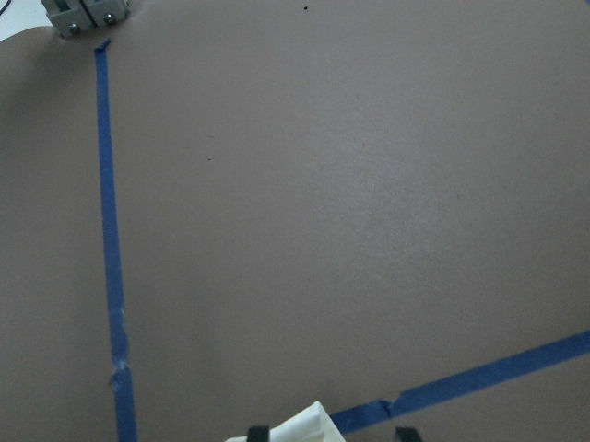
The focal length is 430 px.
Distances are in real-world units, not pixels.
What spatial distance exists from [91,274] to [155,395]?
9.0 cm

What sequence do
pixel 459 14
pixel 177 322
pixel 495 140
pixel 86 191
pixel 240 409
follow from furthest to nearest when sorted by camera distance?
pixel 459 14, pixel 86 191, pixel 495 140, pixel 177 322, pixel 240 409

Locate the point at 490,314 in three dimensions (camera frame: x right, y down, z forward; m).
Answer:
(0.102, 0.050, 0.224)

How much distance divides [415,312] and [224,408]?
111 millimetres

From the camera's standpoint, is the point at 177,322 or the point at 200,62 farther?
the point at 200,62

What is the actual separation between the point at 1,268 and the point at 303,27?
0.294 m

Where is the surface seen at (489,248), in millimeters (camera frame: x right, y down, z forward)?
(110, 16, 243)

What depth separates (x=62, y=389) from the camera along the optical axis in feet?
0.755

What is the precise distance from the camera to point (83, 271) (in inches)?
10.54

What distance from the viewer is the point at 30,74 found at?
0.378 m

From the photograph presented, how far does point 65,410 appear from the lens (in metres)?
0.224

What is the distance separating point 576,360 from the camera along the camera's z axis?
0.207m

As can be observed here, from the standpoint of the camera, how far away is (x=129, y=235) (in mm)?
278

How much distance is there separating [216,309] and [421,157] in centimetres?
16.3

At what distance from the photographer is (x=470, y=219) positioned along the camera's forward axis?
9.99 inches

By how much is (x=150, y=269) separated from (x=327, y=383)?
0.127m

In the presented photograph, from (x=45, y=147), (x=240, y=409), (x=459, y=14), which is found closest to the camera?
(x=240, y=409)

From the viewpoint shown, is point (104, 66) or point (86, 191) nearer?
point (86, 191)

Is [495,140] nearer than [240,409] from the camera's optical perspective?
No

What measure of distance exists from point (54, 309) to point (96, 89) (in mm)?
193

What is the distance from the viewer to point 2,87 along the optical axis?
0.373 meters

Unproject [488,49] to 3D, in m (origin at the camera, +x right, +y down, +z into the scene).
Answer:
(0.147, -0.131, 0.326)

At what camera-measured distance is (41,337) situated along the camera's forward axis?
0.813ft
